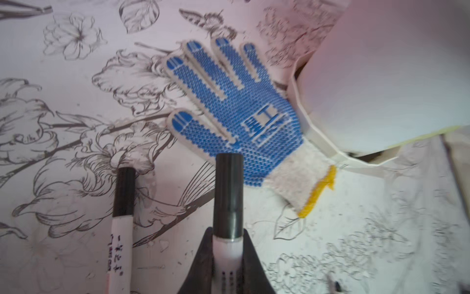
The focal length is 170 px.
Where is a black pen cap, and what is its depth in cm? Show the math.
Location: (229, 201)
Opposite edges: (214, 195), (243, 196)
Size in the image = √((243 - 214)² + (196 - 195)²) = 29 px
True size ≈ 1.2 cm
Depth = focal length × true size / size in the image = 170 × 1.2 / 29 = 7.0 cm
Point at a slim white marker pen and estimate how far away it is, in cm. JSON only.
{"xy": [119, 254], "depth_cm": 11.0}
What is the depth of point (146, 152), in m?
0.15
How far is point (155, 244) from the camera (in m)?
0.13
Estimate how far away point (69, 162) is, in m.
0.13
